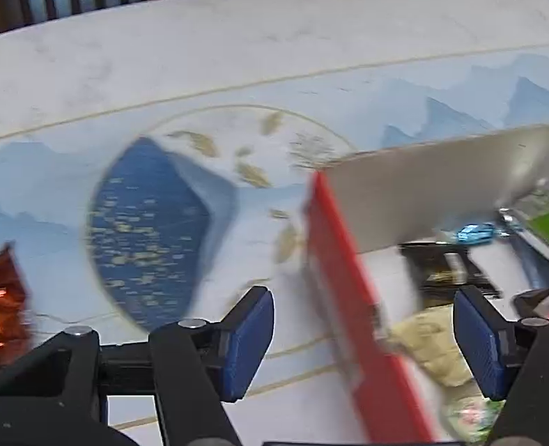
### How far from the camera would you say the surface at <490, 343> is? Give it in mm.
103 millimeters

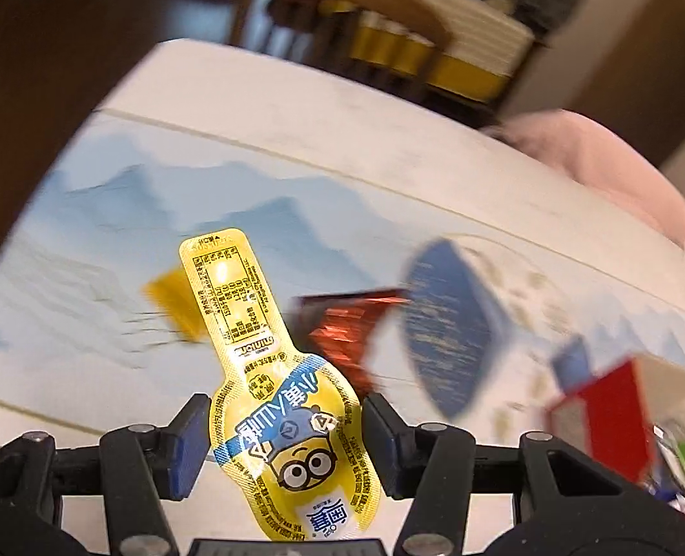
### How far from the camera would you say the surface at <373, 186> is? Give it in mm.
477 millimeters

